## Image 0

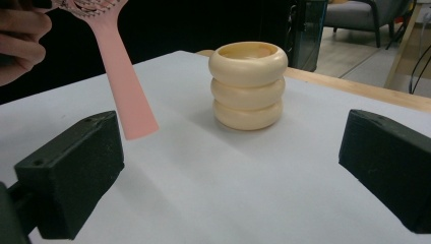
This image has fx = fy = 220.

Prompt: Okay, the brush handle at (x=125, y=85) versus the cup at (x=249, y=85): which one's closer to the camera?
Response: the brush handle

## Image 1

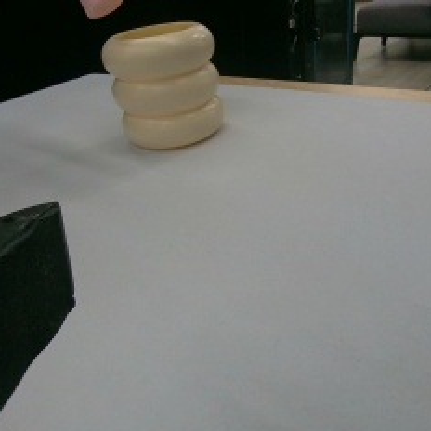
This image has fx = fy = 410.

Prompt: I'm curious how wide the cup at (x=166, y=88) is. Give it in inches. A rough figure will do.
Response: 4 inches

